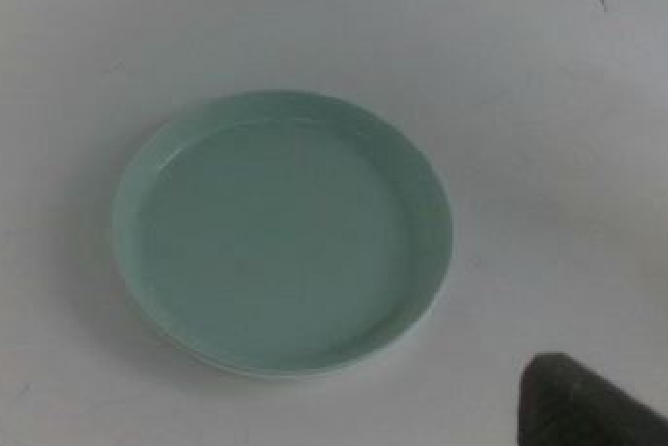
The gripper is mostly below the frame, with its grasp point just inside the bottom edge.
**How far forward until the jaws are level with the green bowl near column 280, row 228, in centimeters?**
Approx. 34.9 centimeters.

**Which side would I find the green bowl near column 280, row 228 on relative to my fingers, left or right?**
From what I can see, right.

